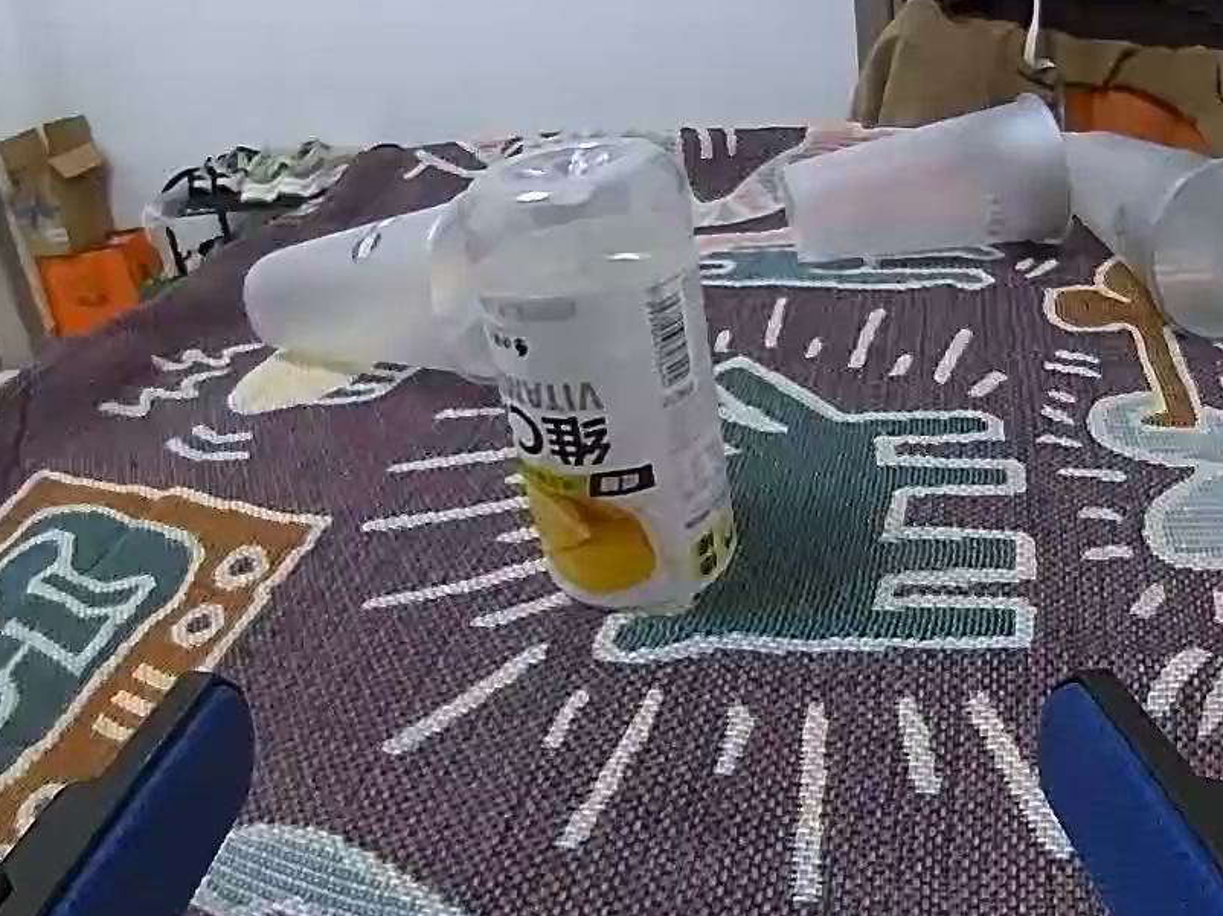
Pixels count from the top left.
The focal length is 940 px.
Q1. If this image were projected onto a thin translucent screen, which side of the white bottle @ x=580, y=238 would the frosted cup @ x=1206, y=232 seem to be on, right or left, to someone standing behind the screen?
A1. left

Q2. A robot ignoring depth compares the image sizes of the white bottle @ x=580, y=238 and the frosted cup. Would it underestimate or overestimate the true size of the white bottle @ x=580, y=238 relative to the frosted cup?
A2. overestimate

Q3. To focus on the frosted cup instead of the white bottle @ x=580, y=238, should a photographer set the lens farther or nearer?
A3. farther

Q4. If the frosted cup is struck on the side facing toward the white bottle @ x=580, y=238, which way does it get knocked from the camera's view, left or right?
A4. right

